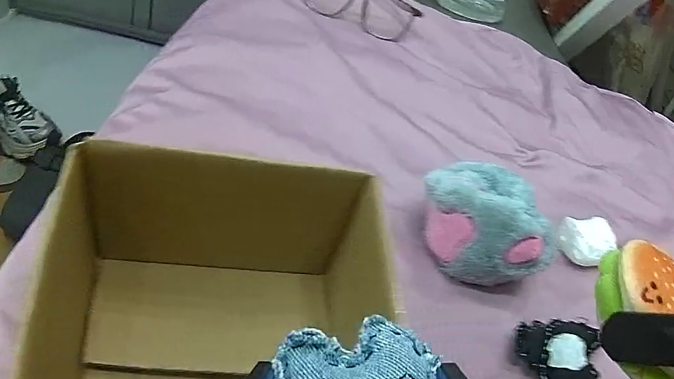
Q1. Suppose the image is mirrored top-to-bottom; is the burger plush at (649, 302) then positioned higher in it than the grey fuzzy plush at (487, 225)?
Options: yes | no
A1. yes

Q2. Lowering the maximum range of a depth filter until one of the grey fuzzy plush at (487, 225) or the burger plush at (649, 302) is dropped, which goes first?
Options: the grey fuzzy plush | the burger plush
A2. the grey fuzzy plush

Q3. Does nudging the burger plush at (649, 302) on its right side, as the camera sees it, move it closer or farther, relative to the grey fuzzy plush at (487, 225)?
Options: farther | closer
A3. closer

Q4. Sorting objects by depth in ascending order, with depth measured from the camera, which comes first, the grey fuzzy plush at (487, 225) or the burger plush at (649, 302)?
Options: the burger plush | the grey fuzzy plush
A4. the burger plush

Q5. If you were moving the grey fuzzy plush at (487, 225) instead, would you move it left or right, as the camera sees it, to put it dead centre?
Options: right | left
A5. left

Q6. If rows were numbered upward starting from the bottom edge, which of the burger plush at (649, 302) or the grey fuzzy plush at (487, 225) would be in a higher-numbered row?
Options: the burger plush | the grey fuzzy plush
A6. the grey fuzzy plush

